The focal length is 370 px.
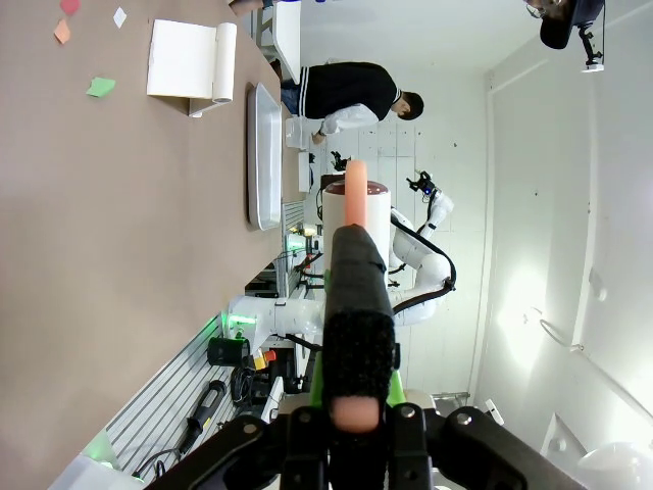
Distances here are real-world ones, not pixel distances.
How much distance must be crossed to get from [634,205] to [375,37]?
2.887 metres

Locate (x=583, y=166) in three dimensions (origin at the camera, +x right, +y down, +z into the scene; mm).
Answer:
(1794, -585, 2117)

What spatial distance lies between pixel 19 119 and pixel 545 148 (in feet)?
10.864

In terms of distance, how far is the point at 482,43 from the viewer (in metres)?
3.042

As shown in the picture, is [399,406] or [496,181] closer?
[399,406]

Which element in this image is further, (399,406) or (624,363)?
(624,363)

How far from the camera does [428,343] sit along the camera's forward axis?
14.678 ft

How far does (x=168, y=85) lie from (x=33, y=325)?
309mm

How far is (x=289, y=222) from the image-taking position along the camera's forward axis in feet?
8.195

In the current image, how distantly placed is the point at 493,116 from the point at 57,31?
14.638 ft

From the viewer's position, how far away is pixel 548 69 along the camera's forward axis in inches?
95.69

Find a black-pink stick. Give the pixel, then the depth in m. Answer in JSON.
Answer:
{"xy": [357, 307], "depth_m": 0.089}

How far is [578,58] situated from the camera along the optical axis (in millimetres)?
1963

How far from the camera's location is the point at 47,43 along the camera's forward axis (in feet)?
0.652

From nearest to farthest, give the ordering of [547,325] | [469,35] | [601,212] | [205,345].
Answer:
1. [205,345]
2. [601,212]
3. [547,325]
4. [469,35]

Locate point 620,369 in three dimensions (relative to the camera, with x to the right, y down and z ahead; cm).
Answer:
(174.6, 70.4, 162.4)

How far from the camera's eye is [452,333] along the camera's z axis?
4403mm

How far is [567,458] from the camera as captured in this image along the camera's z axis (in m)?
1.994
